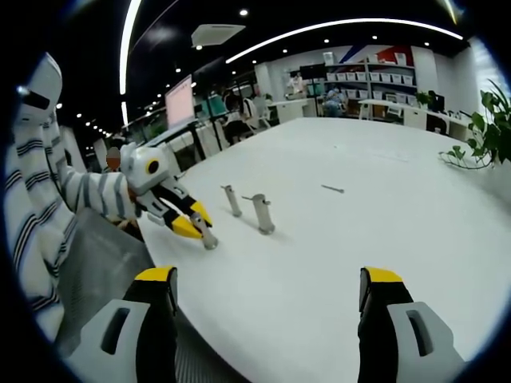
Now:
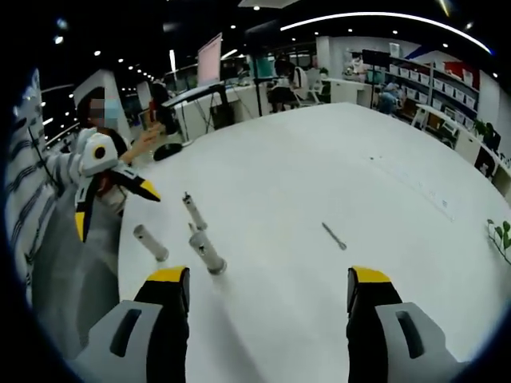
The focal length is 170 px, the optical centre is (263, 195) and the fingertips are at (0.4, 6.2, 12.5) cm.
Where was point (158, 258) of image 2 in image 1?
[207, 246]
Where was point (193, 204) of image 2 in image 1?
[232, 193]
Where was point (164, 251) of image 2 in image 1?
[213, 240]
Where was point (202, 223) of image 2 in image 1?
[238, 210]
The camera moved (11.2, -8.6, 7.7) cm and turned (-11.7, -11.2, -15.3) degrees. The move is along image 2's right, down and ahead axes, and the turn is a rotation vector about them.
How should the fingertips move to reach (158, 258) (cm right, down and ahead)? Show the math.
Same point in image 1: (207, 246)
Lens distortion: too large to triangulate
Depth: about 20.6 cm
Right of the camera: about -15.8 cm
Down from the camera: about 9.5 cm
Offset = (right, down, depth) - fingertips = (-15.8, 9.5, 20.6) - (0.4, 6.2, 12.5) = (-16.2, 3.3, 8.1) cm
Between the fingers? no
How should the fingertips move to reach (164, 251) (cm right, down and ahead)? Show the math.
Same point in image 1: (213, 240)
Lens distortion: too large to triangulate
Depth: about 21.2 cm
Right of the camera: about -14.9 cm
Down from the camera: about 8.5 cm
Offset = (right, down, depth) - fingertips = (-14.9, 8.5, 21.2) - (0.4, 6.2, 12.5) = (-15.3, 2.3, 8.7) cm
Between the fingers? no
